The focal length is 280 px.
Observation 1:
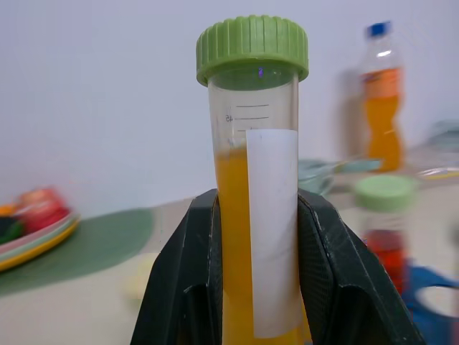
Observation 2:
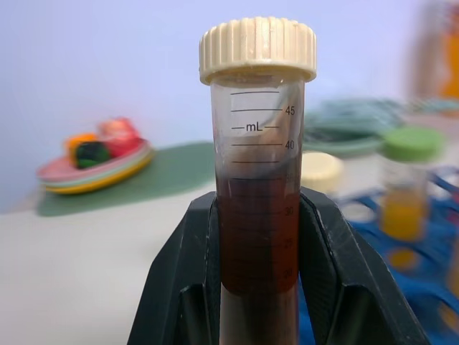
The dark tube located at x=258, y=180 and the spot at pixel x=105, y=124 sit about 56.2 cm from each other.
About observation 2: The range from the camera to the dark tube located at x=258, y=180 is 7.4 cm.
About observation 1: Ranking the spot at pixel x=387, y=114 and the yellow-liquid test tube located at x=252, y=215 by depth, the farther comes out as the spot at pixel x=387, y=114.
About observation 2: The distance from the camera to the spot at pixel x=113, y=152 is 54.8 cm.
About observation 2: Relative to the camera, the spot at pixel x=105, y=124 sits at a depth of 56.6 cm.
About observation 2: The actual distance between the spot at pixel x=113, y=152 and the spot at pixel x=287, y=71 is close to 53.3 cm.
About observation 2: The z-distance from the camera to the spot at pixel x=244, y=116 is 7.3 cm.
